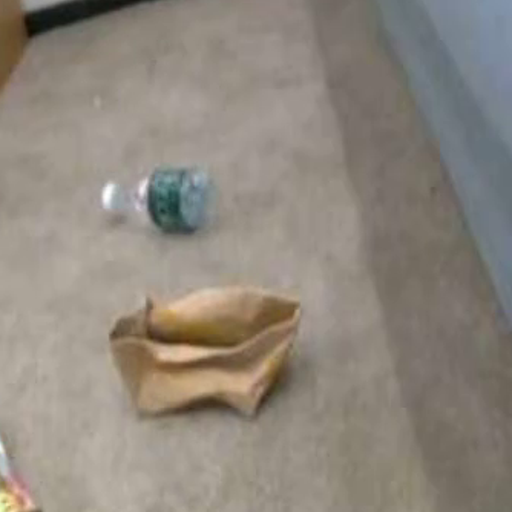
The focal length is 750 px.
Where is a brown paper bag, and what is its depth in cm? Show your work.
Location: (216, 344)
Edges: (112, 349), (288, 352)
Apparent size = sqrt((288 - 112)^2 + (352 - 349)^2) = 176 px
Physical size ≈ 17.0 cm
Depth = focal length * physical size / apparent size = 750 * 17.0 / 176 = 72.4 cm
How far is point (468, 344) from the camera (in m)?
0.722
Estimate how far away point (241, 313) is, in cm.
73.5
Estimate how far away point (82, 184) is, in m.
1.192
